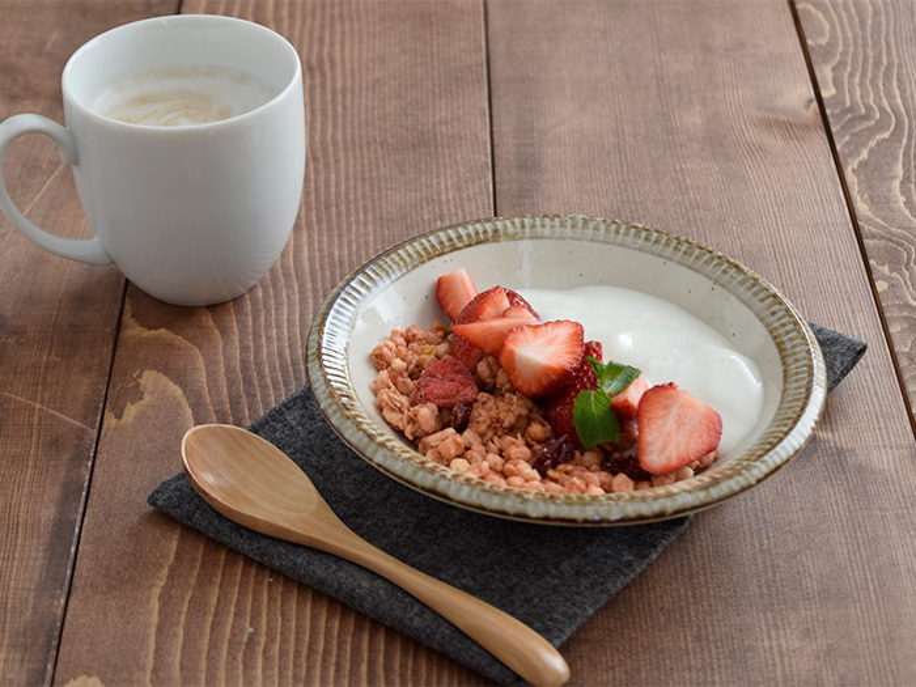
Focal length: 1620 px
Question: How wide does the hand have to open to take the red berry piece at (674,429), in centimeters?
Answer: I'd estimate 2.7 cm.

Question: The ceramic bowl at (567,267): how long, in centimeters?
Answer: Looks like 17.9 cm.

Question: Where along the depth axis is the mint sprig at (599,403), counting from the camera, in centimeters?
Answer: The camera is 52.2 cm from the mint sprig at (599,403).

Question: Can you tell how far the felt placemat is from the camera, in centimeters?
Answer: Estimated at 52.9 cm.

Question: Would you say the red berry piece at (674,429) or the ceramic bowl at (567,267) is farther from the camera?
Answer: The ceramic bowl is farther.

